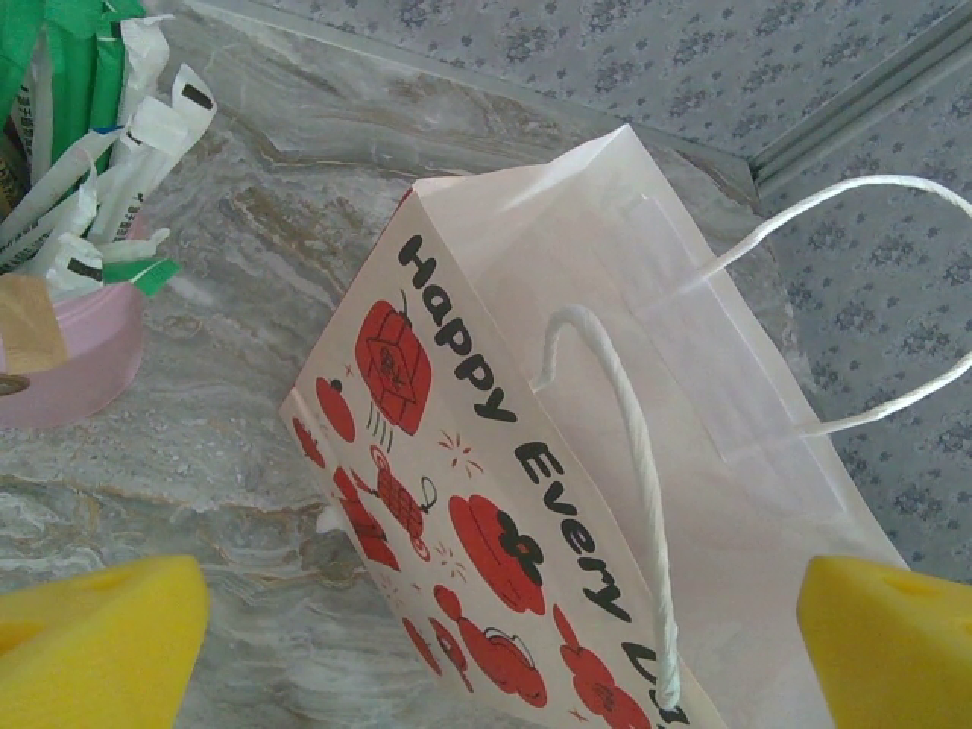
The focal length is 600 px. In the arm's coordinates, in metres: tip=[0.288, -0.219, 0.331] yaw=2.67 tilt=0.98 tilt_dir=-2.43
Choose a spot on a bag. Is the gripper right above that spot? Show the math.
Bag: pixel (514, 539)
Where the gripper would land: (232, 622)
Error right in the image ≈ 0.069 m
Error up in the image ≈ 0.026 m
Image right, in the arm's axes = (cos(yaw), sin(yaw)) = (cos(2.67), sin(2.67)) = (-0.891, 0.454)
Image up, in the arm's axes = (-sin(yaw), cos(yaw)) = (-0.454, -0.891)
Move = error right × image right + error up × image up = 0.069 × (-0.891, 0.454) + 0.026 × (-0.454, -0.891) = (-0.073, 0.008) m
New position = tip + move = (0.288, -0.219) + (-0.073, 0.008) = (0.215, -0.211) m
Distance to move = √((-0.073)² + 0.008²) = 0.073 m
Lined up (within 0.02 m)? 0.073 ≥ 0.02, so no
